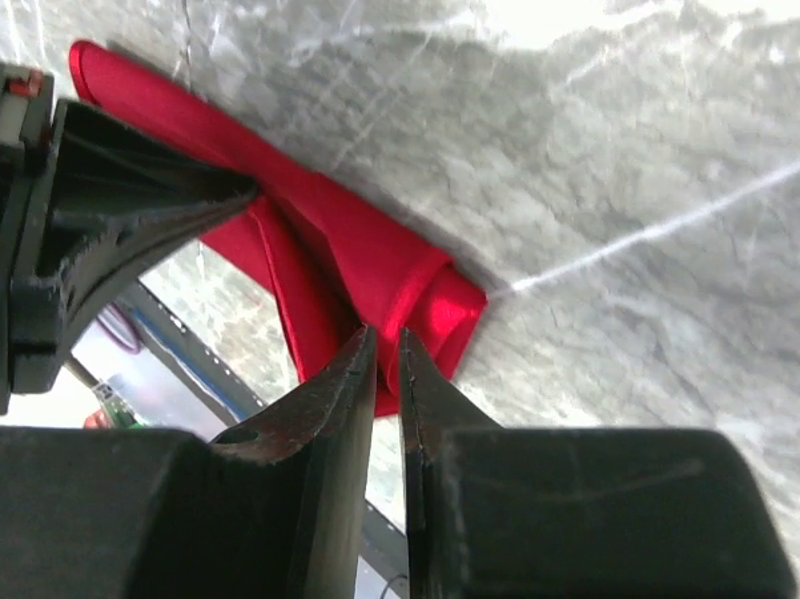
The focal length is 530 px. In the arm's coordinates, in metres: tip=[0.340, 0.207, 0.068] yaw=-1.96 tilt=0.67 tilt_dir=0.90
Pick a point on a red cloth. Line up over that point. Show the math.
Red cloth: pixel (338, 265)
Where the gripper would land: (484, 250)
Gap right in the picture ≈ -0.047 m
Gap up in the picture ≈ -0.015 m
Picture right, in the arm's axes = (cos(yaw), sin(yaw)) = (cos(-1.96), sin(-1.96)) = (-0.379, -0.925)
Picture up, in the arm's axes = (-sin(yaw), cos(yaw)) = (0.925, -0.379)
Move = gap right × picture right + gap up × picture up = -0.047 × (-0.379, -0.925) + (-0.015) × (0.925, -0.379) = (0.004, 0.049) m
Target = tip + move = (0.340, 0.207) + (0.004, 0.049) = (0.344, 0.256) m
Distance to move = √(0.004² + 0.049²) = 0.049 m
Lined up already (within 0.02 m)? 0.049 ≥ 0.02, so no
